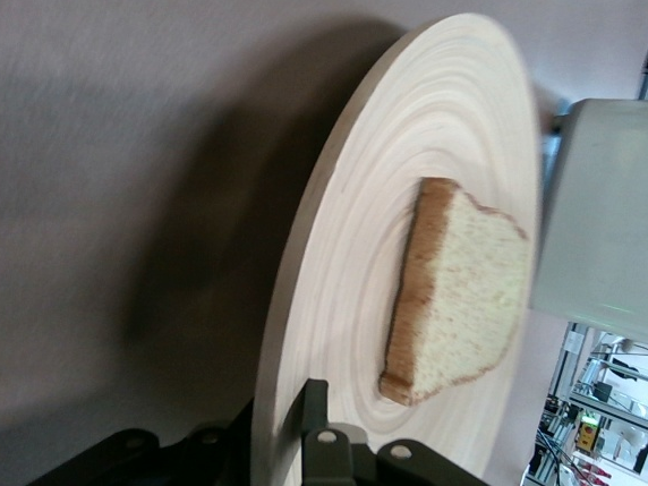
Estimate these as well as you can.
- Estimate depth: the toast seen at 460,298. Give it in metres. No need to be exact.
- Approximately 0.25 m
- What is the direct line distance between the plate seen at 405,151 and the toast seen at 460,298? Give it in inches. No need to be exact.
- Approximately 4 in
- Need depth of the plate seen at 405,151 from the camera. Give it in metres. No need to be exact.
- Approximately 0.20 m
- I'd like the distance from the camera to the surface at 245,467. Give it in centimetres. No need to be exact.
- Approximately 11 cm
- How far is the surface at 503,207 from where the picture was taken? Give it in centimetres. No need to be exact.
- Approximately 30 cm
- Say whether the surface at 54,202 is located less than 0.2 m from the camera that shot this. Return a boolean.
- True
